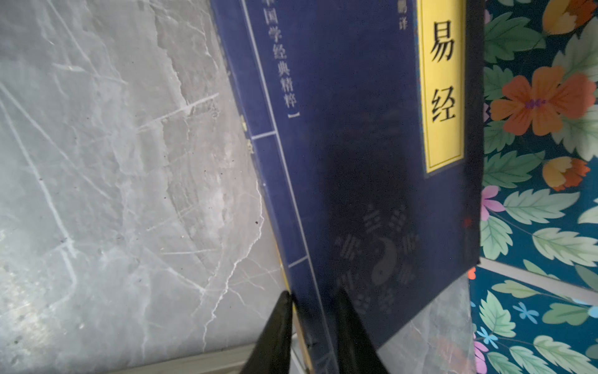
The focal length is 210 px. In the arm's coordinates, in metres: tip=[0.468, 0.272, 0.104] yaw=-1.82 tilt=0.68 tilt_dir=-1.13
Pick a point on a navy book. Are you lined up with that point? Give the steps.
Navy book: at (355, 130)
Where the gripper would land if lowered vertically: (309, 301)
Error right in the picture ≈ 0.019 m
Error up in the picture ≈ 0.072 m
Picture right, in the arm's axes = (cos(yaw), sin(yaw)) = (cos(-1.82), sin(-1.82)) = (-0.247, -0.969)
Picture up, in the arm's axes = (-sin(yaw), cos(yaw)) = (0.969, -0.247)
Move = error right * picture right + error up * picture up = 0.019 * (-0.247, -0.969) + 0.072 * (0.969, -0.247) = (0.065, -0.036) m
Target = tip + move = (0.468, 0.272) + (0.065, -0.036) = (0.533, 0.236) m
Length of the move = sqrt(0.065^2 + (-0.036)^2) = 0.074 m
Lined up (within 0.02 m)? 0.074 >= 0.02, so no
